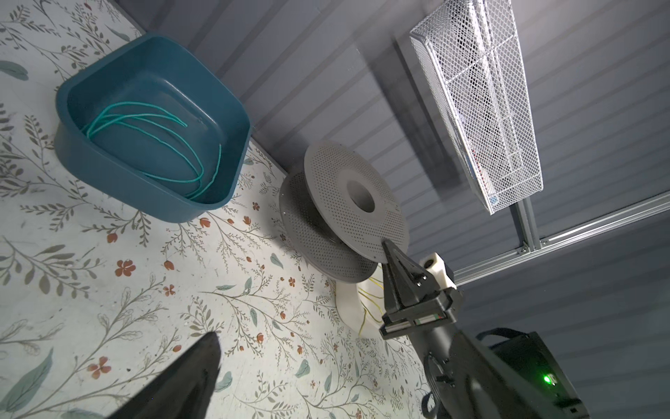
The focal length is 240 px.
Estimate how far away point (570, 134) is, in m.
0.55
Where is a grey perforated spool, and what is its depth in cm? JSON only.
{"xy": [343, 179], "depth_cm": 33.8}
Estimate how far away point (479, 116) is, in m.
0.39
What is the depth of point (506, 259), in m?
0.82
